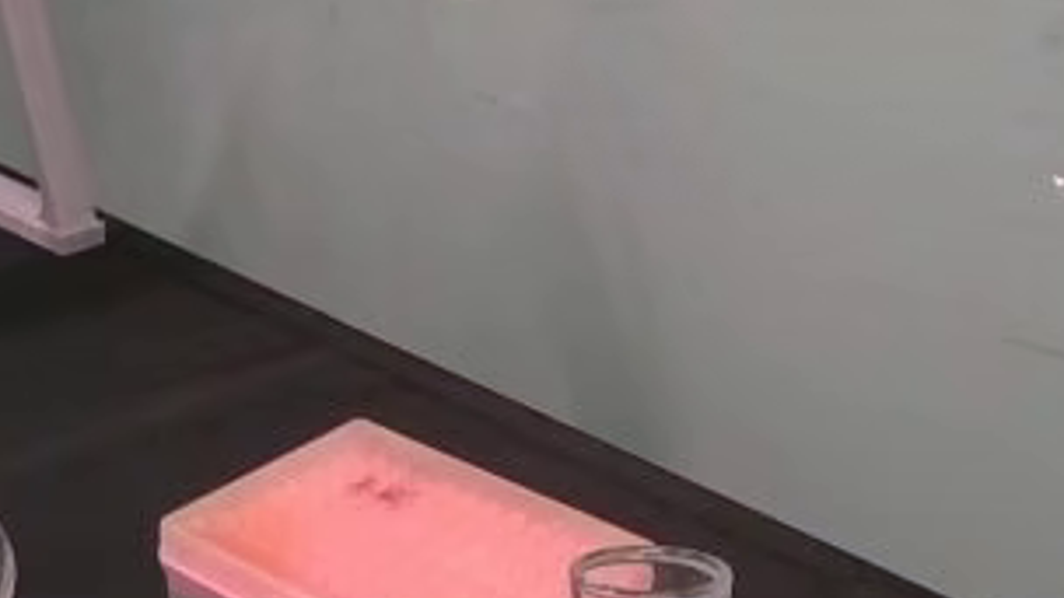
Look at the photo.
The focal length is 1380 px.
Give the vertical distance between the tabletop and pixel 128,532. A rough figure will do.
approximately 0 inches
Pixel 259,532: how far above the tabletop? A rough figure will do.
approximately 2 inches
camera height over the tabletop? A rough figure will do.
approximately 11 inches
